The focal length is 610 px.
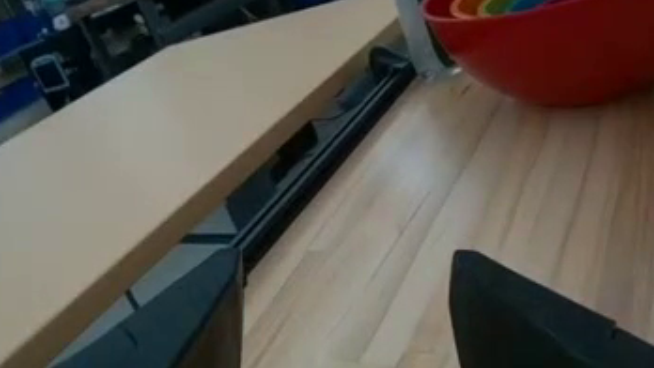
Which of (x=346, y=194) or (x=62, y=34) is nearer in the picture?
(x=346, y=194)

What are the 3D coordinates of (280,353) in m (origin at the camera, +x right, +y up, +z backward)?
(-0.029, -0.105, -0.377)

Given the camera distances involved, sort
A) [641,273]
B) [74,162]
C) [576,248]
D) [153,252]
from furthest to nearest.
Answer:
[74,162] > [153,252] > [576,248] > [641,273]

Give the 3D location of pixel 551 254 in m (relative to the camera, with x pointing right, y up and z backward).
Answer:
(0.134, -0.042, -0.369)

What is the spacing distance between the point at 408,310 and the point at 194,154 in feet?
1.189

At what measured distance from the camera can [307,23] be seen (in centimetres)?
109.5

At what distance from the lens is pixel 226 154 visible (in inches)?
24.45

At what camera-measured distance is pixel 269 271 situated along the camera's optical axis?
469 millimetres

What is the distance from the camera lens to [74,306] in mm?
450

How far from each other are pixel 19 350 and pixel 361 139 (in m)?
0.369

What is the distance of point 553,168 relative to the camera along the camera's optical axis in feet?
1.491

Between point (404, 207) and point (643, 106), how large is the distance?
0.206 meters

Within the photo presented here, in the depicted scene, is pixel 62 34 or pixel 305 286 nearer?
pixel 305 286

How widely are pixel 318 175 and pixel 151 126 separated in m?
0.362

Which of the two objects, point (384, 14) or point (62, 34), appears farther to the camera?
point (62, 34)

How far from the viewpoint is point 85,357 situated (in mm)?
65

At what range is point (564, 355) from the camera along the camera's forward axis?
0.072 meters

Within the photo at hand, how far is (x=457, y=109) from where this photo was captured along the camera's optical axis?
24.27 inches

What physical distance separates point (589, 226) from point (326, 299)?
17.3cm

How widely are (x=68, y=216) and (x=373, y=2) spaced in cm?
65.8

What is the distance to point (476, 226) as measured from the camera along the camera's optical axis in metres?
0.422

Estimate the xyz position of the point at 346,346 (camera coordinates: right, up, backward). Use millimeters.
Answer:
(11, -96, -362)

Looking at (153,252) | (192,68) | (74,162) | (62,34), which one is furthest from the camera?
(62,34)
